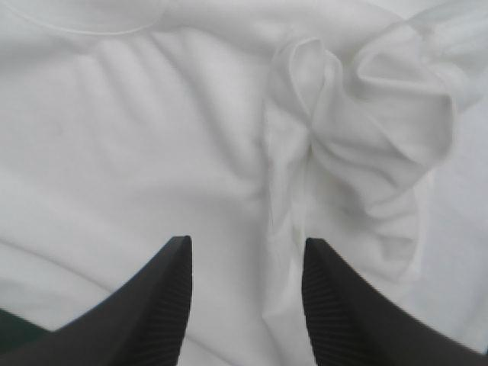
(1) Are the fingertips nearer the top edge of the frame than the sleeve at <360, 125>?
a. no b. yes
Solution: a. no
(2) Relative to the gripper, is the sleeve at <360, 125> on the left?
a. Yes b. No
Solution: b. No
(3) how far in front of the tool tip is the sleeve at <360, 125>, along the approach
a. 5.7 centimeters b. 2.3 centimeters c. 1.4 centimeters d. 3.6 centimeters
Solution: a. 5.7 centimeters
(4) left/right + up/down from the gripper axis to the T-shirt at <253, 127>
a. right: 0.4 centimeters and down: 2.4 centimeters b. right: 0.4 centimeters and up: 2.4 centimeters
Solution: b. right: 0.4 centimeters and up: 2.4 centimeters
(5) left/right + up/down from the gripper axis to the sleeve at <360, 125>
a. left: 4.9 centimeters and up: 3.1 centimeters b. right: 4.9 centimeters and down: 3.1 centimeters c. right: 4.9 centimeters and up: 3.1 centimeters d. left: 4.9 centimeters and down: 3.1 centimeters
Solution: c. right: 4.9 centimeters and up: 3.1 centimeters
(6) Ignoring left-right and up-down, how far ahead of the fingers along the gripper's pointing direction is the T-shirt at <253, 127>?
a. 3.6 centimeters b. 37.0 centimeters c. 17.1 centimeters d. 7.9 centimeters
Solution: d. 7.9 centimeters
